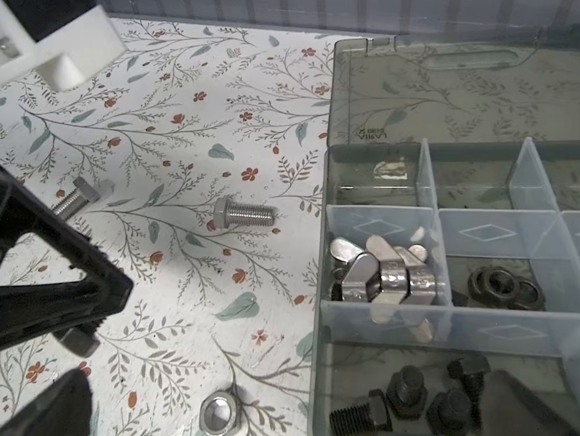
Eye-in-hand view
Q: In a re-render with exponential distance fog, which would show weaker contrast, the black screw at <406, 393> or the silver screw at <251, 215>?
A: the silver screw
Q: In this photo, which way should my eyes move to go from the black screw at <406, 393> to the silver screw at <251, 215>, right or left?
A: left
Q: If I drag the black screw at <406, 393> straight away from the silver screw at <251, 215>, which way does it move in the image, left or right?
A: right
Q: If detections are sorted by top-left-origin y in ascending order, which comes first, the silver screw at <251, 215> or the black screw at <406, 393>?
A: the silver screw
Q: With focus locked on the silver screw at <251, 215>, does the black screw at <406, 393> sit behind the focus or in front of the focus?
A: in front of the focus
